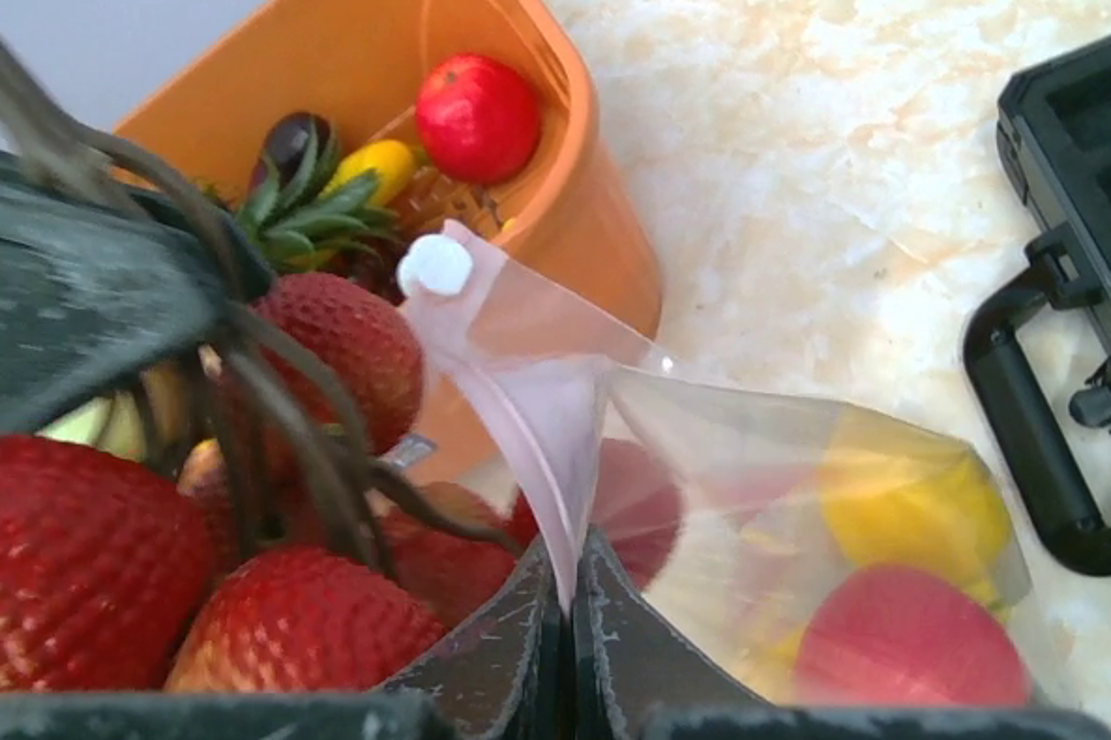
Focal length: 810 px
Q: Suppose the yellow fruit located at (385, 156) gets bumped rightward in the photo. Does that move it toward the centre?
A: yes
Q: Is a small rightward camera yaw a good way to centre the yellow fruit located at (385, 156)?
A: no
